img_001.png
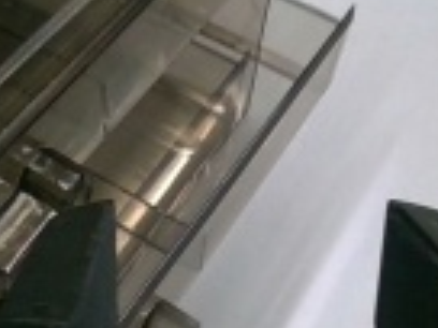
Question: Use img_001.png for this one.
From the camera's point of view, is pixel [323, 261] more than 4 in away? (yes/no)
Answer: Yes

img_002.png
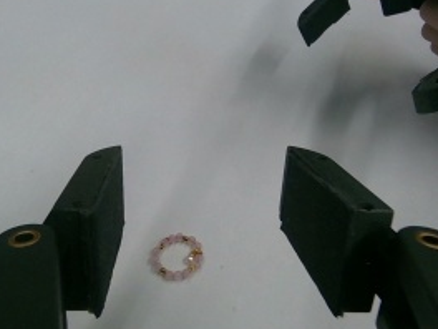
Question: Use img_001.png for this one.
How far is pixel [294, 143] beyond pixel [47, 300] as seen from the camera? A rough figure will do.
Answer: Around 7 in, I think.

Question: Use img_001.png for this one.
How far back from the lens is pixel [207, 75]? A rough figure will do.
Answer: Estimated at 8 in.

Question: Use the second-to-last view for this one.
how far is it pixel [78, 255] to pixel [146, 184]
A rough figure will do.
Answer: ~5 in

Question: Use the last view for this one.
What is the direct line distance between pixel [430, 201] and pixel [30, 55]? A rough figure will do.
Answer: About 12 in, straight-line.

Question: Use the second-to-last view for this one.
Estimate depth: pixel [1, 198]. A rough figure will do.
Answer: 5 in.

